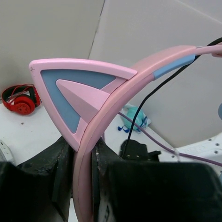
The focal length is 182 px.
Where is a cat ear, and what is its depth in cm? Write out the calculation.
Position in the image: (77, 97)
Edges: (39, 59), (101, 107)
Apparent span = √((101 − 39)² + (107 − 59)²) = 78 px
Physical span ≈ 3.9 cm
Distance from the camera = focal length × physical span / apparent span = 182 × 3.9 / 78 = 9.1 cm
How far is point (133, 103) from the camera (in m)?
0.999
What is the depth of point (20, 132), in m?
0.734
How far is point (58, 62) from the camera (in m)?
0.089
